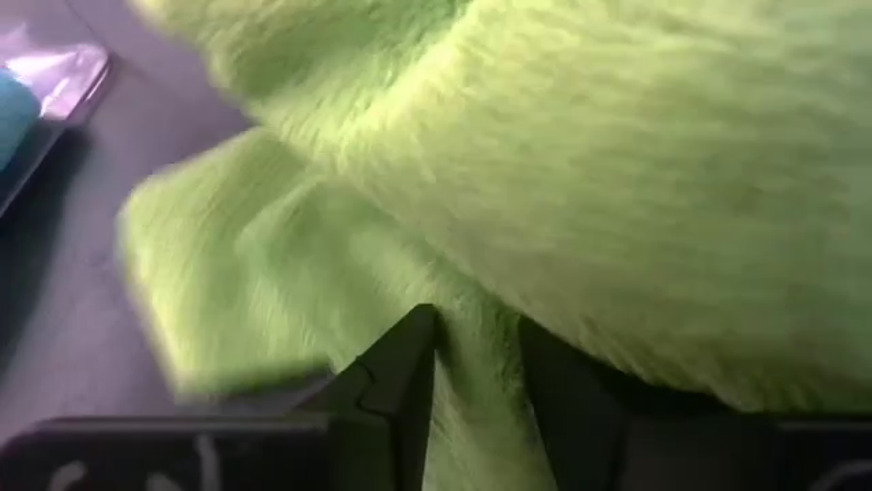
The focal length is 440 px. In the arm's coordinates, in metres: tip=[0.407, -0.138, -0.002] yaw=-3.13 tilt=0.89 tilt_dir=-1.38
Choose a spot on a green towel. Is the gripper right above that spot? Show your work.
Green towel: at (477, 358)
Spot straight below the gripper: (480, 327)
Error right in the picture ≈ -0.001 m
Error up in the picture ≈ -0.009 m
Picture right, in the arm's axes = (cos(yaw), sin(yaw)) = (cos(-3.13), sin(-3.13)) = (-1.000, -0.012)
Picture up, in the arm's axes = (-sin(yaw), cos(yaw)) = (0.012, -1.000)
Move = error right * picture right + error up * picture up = -0.001 * (-1.000, -0.012) + (-0.009) * (0.012, -1.000) = (0.001, 0.009) m
Target = tip + move = (0.407, -0.138) + (0.001, 0.009) = (0.408, -0.129) m
Distance to move = sqrt(0.001^2 + 0.009^2) = 0.009 m
Lined up (within 0.02 m)? 0.009 < 0.02, so yes
